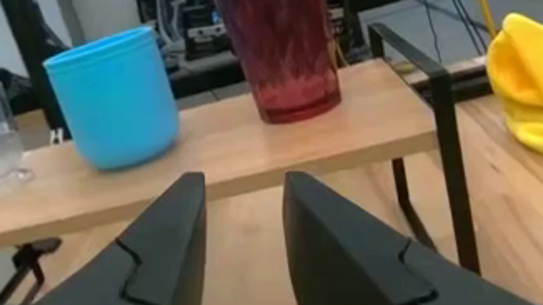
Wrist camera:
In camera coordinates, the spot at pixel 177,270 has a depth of 6.7 cm.
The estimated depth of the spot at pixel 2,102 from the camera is 45.5 cm.
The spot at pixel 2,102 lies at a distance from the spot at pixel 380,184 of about 41.5 cm.
